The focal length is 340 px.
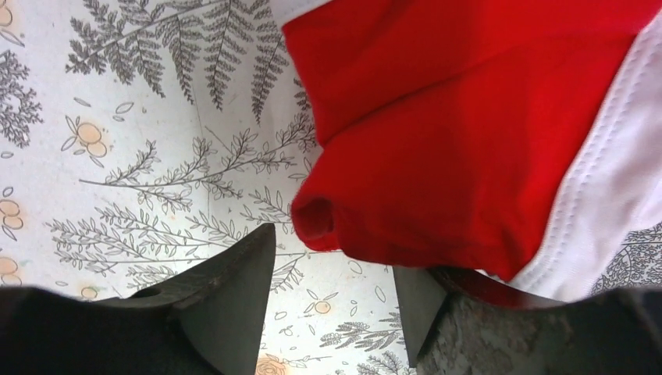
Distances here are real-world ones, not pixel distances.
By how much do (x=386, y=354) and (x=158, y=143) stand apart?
0.599 ft

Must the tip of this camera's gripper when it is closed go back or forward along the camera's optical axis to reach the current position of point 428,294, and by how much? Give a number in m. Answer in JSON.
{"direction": "back", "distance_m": 0.060}

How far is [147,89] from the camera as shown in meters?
0.15

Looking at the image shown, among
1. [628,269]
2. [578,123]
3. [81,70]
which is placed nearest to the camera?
[578,123]

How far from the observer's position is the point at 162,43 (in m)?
0.14

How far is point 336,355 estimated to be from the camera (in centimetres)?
21.6

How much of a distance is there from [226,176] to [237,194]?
0.034 feet

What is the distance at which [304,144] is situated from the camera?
162 millimetres

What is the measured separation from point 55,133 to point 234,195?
0.09 metres

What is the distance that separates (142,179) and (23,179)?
2.21 inches

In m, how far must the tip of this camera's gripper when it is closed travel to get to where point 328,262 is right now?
0.04

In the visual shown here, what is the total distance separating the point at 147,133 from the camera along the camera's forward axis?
0.16 metres

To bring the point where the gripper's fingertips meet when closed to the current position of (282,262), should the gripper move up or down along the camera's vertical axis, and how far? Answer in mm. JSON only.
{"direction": "down", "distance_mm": 21}

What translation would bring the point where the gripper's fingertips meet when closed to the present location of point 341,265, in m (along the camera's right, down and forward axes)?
(0.005, 0.024, 0.040)

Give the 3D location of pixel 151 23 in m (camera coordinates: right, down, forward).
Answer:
(-0.075, -0.070, 0.139)

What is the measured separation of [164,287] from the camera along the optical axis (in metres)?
0.08

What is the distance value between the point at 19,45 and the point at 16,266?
0.12 meters

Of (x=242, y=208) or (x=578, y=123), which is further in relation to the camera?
(x=242, y=208)

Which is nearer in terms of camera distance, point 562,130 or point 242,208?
point 562,130

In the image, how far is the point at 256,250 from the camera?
0.11m

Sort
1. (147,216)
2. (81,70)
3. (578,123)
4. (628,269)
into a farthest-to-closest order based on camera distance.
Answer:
(628,269), (147,216), (81,70), (578,123)

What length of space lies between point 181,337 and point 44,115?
150mm

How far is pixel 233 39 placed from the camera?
143 millimetres

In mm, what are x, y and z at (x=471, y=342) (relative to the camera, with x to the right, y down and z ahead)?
(25, 28, 62)

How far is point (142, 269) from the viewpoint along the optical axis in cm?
18.4

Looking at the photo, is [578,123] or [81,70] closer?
[578,123]

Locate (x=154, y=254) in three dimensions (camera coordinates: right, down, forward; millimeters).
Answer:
(-97, 34, 181)
